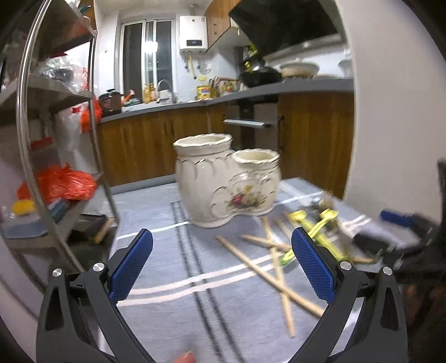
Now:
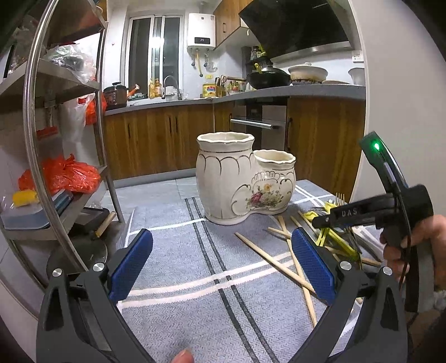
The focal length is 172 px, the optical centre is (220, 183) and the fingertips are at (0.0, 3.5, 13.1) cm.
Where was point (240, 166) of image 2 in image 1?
[215, 168]
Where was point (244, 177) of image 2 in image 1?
[220, 179]
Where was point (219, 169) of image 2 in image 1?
[195, 173]
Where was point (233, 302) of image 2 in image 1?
[206, 306]
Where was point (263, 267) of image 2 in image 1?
[240, 271]
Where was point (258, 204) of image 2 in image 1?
[239, 206]
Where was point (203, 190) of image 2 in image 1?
[183, 194]
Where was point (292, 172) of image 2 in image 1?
[275, 171]
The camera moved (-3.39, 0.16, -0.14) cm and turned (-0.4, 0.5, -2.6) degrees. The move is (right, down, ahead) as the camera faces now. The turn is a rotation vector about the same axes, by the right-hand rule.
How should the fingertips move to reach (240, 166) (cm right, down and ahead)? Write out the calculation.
Match in image 1: (215, 168)
Lens distortion: small
Corrected for the turn = (215, 168) rotated by (0.4, -0.5, 2.6) degrees = (214, 167)
Parallax in x = 214 - 240 = -26 px
Pixels from centre = 214 - 220 = -6 px
Depth = (focal length * move right - pixels from centre * move ahead) / parallax = (172 * (-3.39) - (-6) * (-0.14)) / (-26) = (-583.08 - 0.84) / (-26) = -583.92 / (-26) = 22.5 cm
Right of the camera = (x - centre x) * depth / focal length = (240 - 220) * 22.5 / 172 = 2.6 cm
Down from the camera = (y - centre y) * depth / focal length = (166 - 183) * 22.5 / 172 = -2.2 cm
From the fingertips = (right, down, depth) - fingertips = (2.6, -2.2, 22.5) - (0.0, 3.5, 13.1) = (2.6, -5.7, 9.4) cm
Between the fingers? no
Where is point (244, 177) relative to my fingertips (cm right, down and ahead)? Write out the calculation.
Match in image 1: (220, 179)
Lens distortion: small
Corrected for the turn = (220, 179) rotated by (0.4, -0.5, 2.6) degrees = (219, 178)
Parallax in x = 219 - 244 = -25 px
Pixels from centre = 219 - 220 = -1 px
Depth = (focal length * move right - pixels from centre * move ahead) / parallax = (172 * (-3.39) - (-1) * (-0.14)) / (-25) = (-583.08 - 0.14) / (-25) = -583.22 / (-25) = 23.3 cm
Right of the camera = (x - centre x) * depth / focal length = (244 - 220) * 23.3 / 172 = 3.3 cm
Down from the camera = (y - centre y) * depth / focal length = (177 - 183) * 23.3 / 172 = -0.8 cm
From the fingertips = (right, down, depth) - fingertips = (3.3, -0.8, 23.3) - (0.0, 3.5, 13.1) = (3.3, -4.3, 10.2) cm
Between the fingers? no
